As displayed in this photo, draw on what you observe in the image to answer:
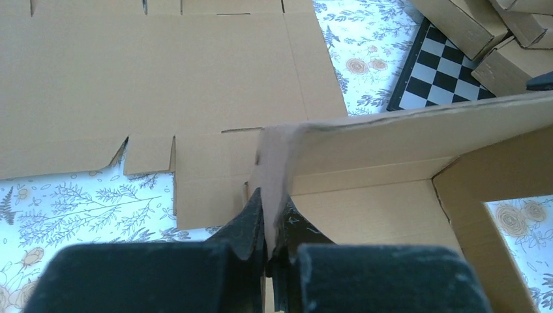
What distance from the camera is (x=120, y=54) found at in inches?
16.99

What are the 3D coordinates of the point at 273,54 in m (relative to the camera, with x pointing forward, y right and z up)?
(0.456, -0.007, 0.171)

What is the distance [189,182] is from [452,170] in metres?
0.315

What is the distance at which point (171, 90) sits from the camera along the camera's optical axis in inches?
16.04

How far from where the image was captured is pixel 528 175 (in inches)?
9.69

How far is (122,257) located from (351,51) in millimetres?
520

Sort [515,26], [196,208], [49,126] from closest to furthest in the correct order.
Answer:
[196,208], [49,126], [515,26]

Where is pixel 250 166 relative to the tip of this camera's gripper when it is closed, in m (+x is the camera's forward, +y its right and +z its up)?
(0.210, -0.033, 0.010)

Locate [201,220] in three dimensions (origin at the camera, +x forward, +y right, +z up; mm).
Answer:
(332, -90, -72)

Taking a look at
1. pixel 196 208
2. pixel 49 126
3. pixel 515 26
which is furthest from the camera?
pixel 515 26

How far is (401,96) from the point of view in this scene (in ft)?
1.389

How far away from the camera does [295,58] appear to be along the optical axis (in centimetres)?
45.4

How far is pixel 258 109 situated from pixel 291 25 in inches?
7.75

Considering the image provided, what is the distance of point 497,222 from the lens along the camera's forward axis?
1.187 ft

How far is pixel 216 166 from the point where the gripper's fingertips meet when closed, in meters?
0.222

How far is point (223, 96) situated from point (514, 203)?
43.0cm

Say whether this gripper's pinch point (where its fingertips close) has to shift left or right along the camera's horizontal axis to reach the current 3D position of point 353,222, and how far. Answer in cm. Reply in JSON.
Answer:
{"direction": "right", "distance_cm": 9.4}

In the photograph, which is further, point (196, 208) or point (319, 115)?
point (319, 115)

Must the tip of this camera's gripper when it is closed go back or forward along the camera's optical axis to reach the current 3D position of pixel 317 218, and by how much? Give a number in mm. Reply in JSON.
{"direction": "forward", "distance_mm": 192}

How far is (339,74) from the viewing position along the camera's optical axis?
1.516ft

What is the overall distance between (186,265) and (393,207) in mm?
360

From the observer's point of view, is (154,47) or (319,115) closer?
(319,115)

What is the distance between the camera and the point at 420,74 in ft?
1.472

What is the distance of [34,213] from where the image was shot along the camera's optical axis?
0.324 meters

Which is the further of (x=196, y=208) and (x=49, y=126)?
(x=49, y=126)

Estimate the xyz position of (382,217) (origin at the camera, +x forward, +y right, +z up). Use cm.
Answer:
(34.7, 13.0, -7.2)

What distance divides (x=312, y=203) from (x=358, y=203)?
2.33 inches
